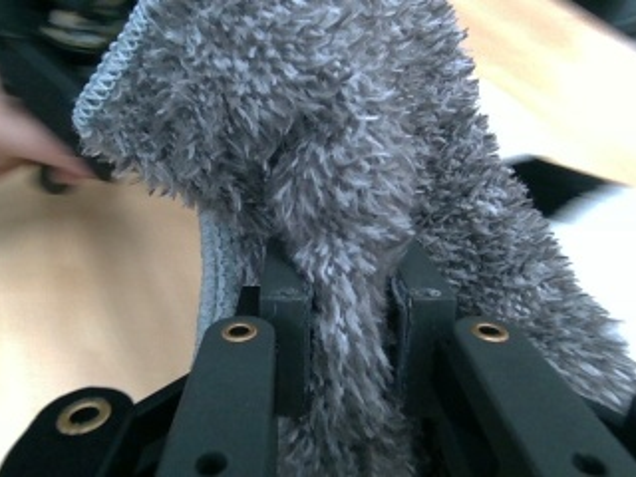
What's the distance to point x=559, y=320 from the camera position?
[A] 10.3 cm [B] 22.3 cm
A
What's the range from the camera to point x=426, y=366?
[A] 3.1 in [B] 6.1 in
A
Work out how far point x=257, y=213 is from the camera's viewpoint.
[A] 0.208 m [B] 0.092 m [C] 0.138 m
B
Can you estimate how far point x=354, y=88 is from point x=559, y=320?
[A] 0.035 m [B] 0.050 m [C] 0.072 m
C
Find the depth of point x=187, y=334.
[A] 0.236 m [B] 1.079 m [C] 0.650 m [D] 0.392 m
A
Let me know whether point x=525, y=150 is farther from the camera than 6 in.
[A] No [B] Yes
B
